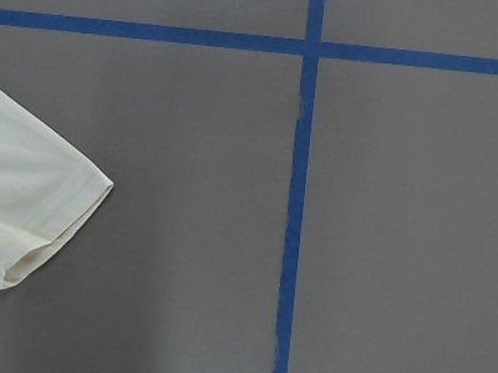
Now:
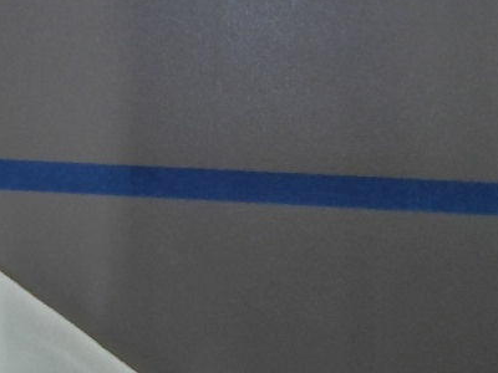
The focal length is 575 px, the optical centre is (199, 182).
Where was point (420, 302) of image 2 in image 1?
[161, 85]
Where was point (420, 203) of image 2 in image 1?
[167, 38]
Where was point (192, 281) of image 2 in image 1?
[55, 70]
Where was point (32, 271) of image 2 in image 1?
out of view
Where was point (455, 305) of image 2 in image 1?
[177, 86]
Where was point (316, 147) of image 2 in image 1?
[120, 8]
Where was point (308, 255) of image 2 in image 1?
[111, 60]
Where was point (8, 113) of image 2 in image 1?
out of view
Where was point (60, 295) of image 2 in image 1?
out of view
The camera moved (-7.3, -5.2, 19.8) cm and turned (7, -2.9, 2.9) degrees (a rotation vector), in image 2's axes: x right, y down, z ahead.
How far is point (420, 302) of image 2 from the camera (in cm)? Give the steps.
Match in image 1: (161, 85)
Lens distortion: small
With the camera's turn undone = (161, 85) rotated by (-7, 2.9, -2.9) degrees = (187, 158)
Disparity in x = 187 - 420 = -233 px
Pixels from centre = 187 - 199 = -12 px
Depth = (focal length · move right - pixels from centre · move ahead) / disparity = (575 · (-7.3) - (-12) · 19.8) / (-233) = (-4197.5 - (-237.6)) / (-233) = -3959.9 / (-233) = 17.0 cm
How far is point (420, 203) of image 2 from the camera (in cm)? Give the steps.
Match in image 1: (167, 38)
Lens distortion: small
With the camera's turn undone = (167, 38) rotated by (-7, 2.9, -2.9) degrees = (191, 112)
Disparity in x = 191 - 420 = -229 px
Pixels from centre = 191 - 199 = -8 px
Depth = (focal length · move right - pixels from centre · move ahead) / disparity = (575 · (-7.3) - (-8) · 19.8) / (-229) = (-4197.5 - (-158.4)) / (-229) = -4039.1 / (-229) = 17.6 cm
